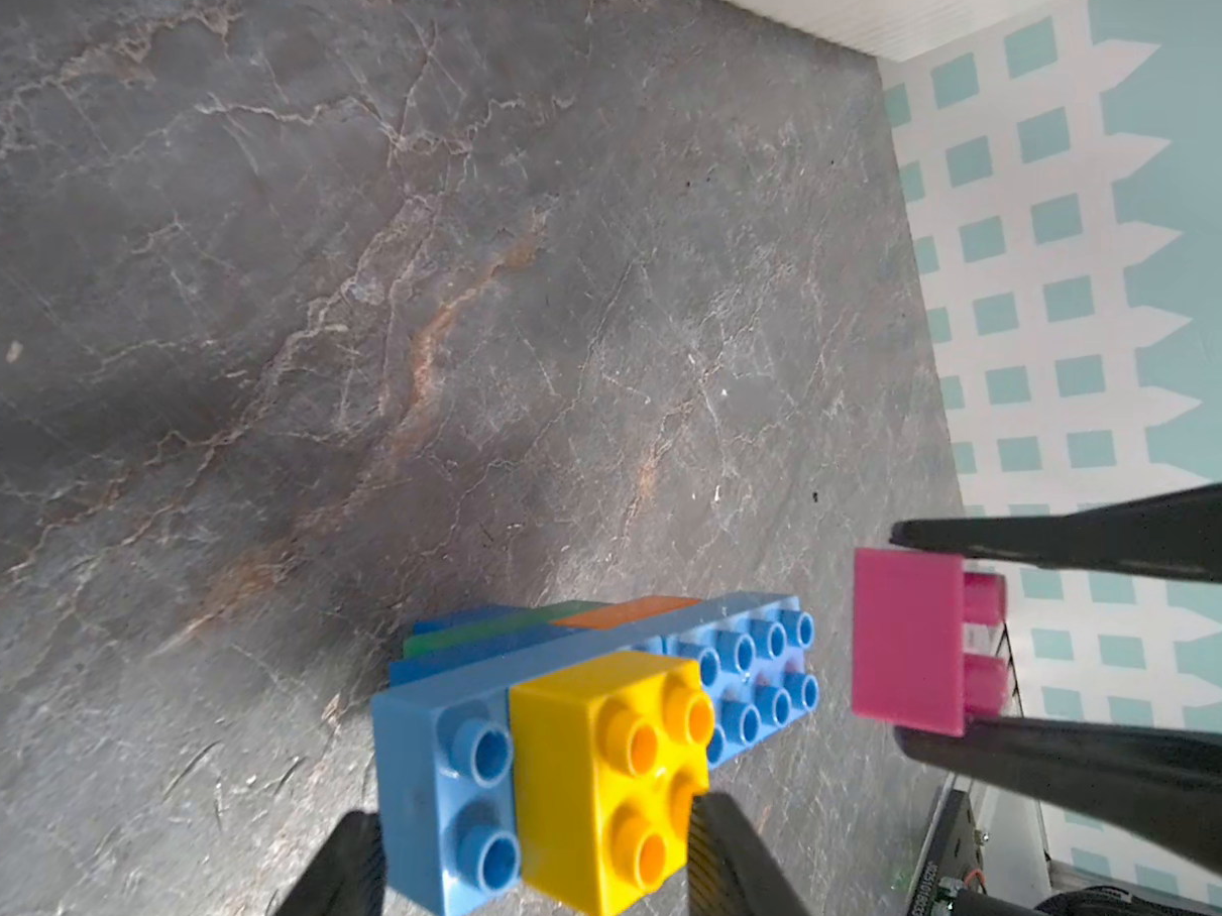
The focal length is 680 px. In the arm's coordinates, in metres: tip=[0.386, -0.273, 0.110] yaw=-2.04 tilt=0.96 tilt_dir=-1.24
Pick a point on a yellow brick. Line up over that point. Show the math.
Yellow brick: at (599, 780)
Spot straight below the gripper: (454, 822)
Error right in the image ≈ 0.016 m
Error up in the image ≈ 0.007 m
Image right, in the arm's axes = (cos(yaw), sin(yaw)) = (cos(-2.04), sin(-2.04)) = (-0.452, -0.892)
Image up, in the arm's axes = (-sin(yaw), cos(yaw)) = (0.892, -0.452)
Move = error right * image right + error up * image up = 0.016 * (-0.452, -0.892) + 0.007 * (0.892, -0.452) = (-0.001, -0.017) m
New position = tip + move = (0.386, -0.273) + (-0.001, -0.017) = (0.385, -0.290) m
Distance to move = sqrt((-0.001)^2 + (-0.017)^2) = 0.017 m
Already lined up (within 0.02 m)? 0.017 < 0.02, so yes
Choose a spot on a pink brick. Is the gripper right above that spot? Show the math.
Pink brick: at (908, 649)
Spot straight below the gripper: (454, 822)
Error right in the image ≈ 0.077 m
Error up in the image ≈ 0.022 m
Image right, in the arm's axes = (cos(yaw), sin(yaw)) = (cos(-2.04), sin(-2.04)) = (-0.452, -0.892)
Image up, in the arm's axes = (-sin(yaw), cos(yaw)) = (0.892, -0.452)
Move = error right * image right + error up * image up = 0.077 * (-0.452, -0.892) + 0.022 * (0.892, -0.452) = (-0.015, -0.079) m
New position = tip + move = (0.386, -0.273) + (-0.015, -0.079) = (0.371, -0.352) m
Distance to move = sqrt((-0.015)^2 + (-0.079)^2) = 0.080 m
Lined up (within 0.02 m)? 0.080 >= 0.02, so no
